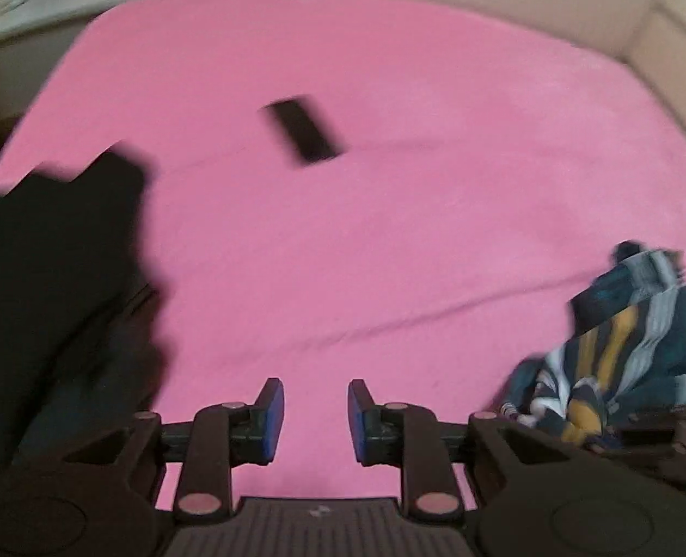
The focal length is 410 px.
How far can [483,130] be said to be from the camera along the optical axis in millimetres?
593

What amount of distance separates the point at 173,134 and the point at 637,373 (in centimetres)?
68.3

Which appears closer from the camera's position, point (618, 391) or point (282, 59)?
point (618, 391)

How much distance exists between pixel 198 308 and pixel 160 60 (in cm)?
51.7

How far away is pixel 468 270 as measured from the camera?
445mm

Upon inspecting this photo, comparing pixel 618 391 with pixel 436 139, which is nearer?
pixel 618 391

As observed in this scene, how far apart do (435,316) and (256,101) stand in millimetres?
403

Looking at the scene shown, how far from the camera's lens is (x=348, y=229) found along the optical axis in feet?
1.488

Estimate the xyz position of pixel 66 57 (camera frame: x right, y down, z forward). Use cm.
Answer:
(-56.9, -47.9, 60.8)

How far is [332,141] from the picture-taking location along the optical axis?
527 millimetres

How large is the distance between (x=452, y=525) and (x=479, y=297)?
0.393m

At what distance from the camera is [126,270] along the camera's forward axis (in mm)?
387

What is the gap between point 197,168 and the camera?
0.477m

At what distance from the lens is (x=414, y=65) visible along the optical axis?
67.4 cm

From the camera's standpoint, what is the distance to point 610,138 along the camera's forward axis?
2.224 ft

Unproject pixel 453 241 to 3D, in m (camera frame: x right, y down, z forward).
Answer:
(0.129, -0.044, 0.463)

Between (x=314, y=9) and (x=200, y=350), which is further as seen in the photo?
(x=314, y=9)

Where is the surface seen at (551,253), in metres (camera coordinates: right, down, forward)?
(0.272, -0.036, 0.479)

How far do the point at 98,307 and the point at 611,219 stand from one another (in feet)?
2.324

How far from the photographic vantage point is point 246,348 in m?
0.370

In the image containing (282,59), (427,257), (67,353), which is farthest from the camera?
(282,59)

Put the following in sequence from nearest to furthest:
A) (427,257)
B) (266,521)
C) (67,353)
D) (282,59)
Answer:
(266,521) → (67,353) → (427,257) → (282,59)

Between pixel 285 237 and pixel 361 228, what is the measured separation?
86 millimetres
